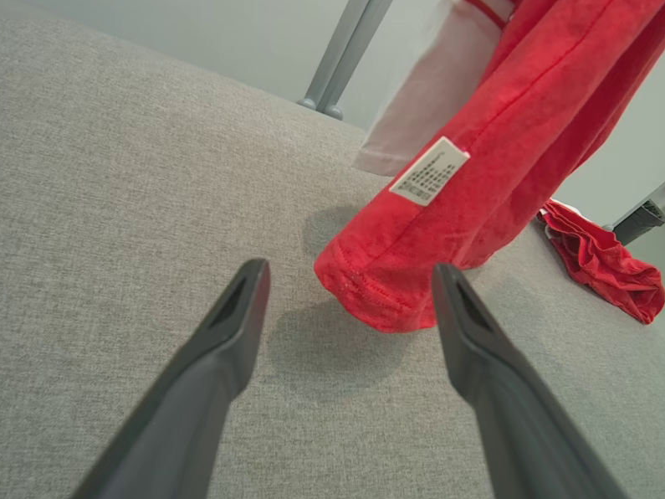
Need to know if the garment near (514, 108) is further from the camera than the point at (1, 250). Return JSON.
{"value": false}
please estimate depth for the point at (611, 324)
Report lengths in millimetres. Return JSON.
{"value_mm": 432}
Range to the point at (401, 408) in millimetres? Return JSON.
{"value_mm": 237}
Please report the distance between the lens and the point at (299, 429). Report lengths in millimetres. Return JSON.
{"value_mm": 203}
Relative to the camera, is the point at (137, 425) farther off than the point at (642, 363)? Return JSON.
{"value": false}
